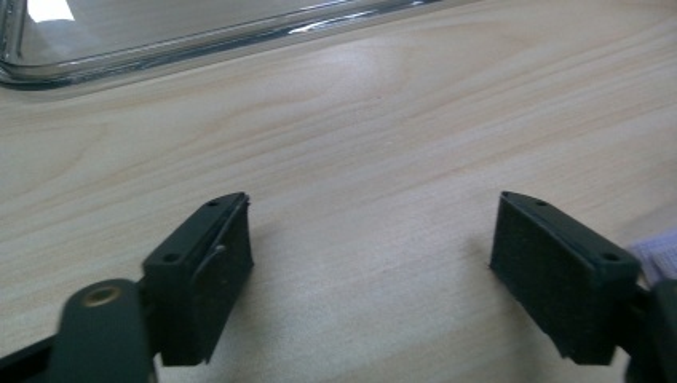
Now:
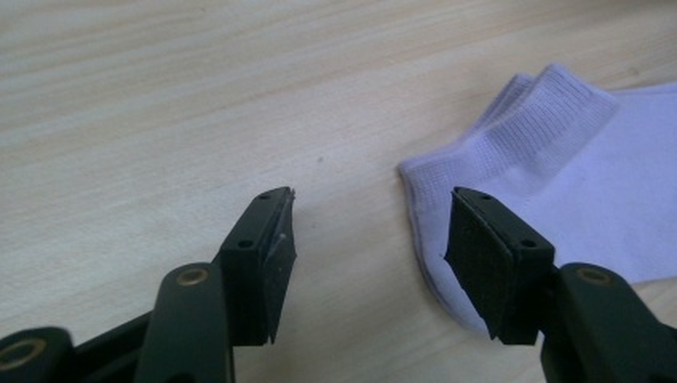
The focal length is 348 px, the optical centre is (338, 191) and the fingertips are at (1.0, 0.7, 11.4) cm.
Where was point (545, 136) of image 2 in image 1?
out of view
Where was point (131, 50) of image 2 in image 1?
[318, 137]
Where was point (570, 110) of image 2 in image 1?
out of view
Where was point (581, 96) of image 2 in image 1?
out of view
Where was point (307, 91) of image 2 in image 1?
[495, 167]
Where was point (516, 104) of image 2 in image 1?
out of view
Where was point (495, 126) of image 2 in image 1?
out of view
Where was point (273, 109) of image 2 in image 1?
[462, 187]
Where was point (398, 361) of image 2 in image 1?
out of view
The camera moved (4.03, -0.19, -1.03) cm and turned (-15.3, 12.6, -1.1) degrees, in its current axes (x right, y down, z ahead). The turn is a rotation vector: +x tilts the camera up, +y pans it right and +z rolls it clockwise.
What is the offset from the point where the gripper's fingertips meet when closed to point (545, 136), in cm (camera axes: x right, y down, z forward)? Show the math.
Match in image 1: out of view, so can't triangulate
Depth by eye ≈ 13.9 cm
Right of the camera = (x − centre x) × depth ÷ focal length = (545 − 338) × 13.9 ÷ 348 = 8.3 cm
Down from the camera = (y − centre y) × depth ÷ focal length = (136 − 191) × 13.9 ÷ 348 = -2.2 cm
From the fingertips = (right, down, depth) − fingertips = (8.3, -2.2, 13.9) − (1.0, 0.7, 11.4) = (7.3, -2.9, 2.5) cm
Between the fingers? no
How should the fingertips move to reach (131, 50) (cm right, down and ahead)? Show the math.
Match in image 1: (318, 137)
Lens distortion: small
Corrected for the turn = (318, 137) rotated by (15.3, -12.6, 1.1) degrees = (235, 29)
Parallax in x = 235 − 131 = 104 px
Pixels from centre = 235 − 338 = -103 px
Depth = (focal length × move right − pixels from centre × move ahead) ÷ parallax = (348 × 4.03 − (-103) × (-1.03)) ÷ 104 = (1402.44 − 106.09) ÷ 104 = 1296.35 ÷ 104 = 12.5 cm
Right of the camera = (x − centre x) × depth ÷ focal length = (131 − 338) × 12.5 ÷ 348 = -7.4 cm
Down from the camera = (y − centre y) × depth ÷ focal length = (50 − 191) × 12.5 ÷ 348 = -5.1 cm
From the fingertips = (right, down, depth) − fingertips = (-7.4, -5.1, 12.5) − (1.0, 0.7, 11.4) = (-8.4, -5.8, 1.1) cm
Between the fingers? no
